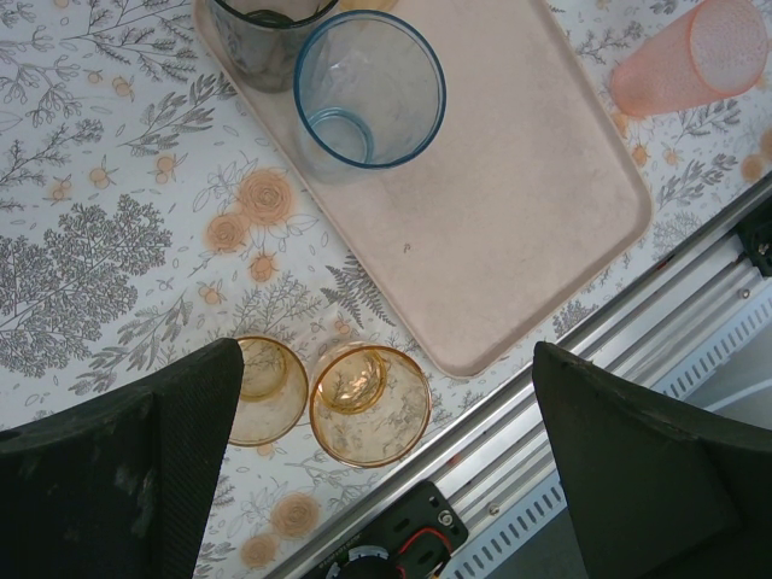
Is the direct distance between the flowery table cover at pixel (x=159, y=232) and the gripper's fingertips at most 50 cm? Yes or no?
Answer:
Yes.
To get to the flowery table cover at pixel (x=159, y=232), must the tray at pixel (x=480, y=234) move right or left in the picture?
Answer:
Left.
